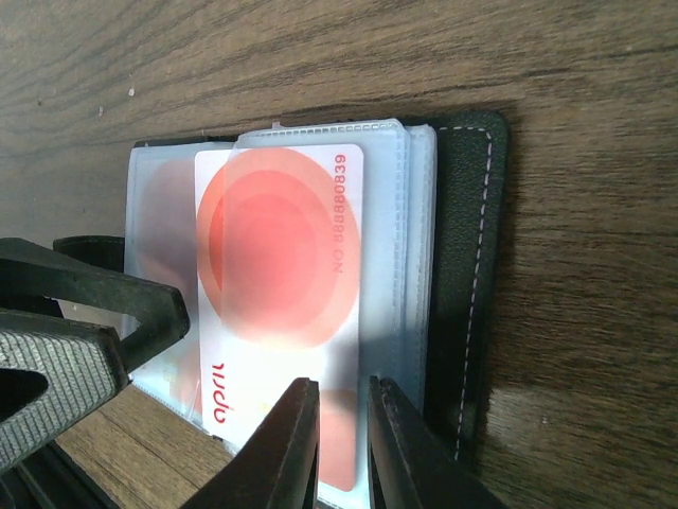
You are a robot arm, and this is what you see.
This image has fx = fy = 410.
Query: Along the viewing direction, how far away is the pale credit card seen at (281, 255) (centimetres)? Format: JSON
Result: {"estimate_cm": 10.3}
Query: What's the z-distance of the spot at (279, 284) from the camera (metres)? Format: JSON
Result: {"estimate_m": 0.105}
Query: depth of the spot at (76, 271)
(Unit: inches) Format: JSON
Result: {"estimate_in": 4.9}
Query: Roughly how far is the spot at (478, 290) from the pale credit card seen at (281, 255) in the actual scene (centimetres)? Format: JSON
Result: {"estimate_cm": 4.8}
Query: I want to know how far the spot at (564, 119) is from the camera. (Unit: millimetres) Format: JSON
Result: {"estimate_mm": 77}
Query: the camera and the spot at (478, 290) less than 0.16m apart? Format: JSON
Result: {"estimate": true}
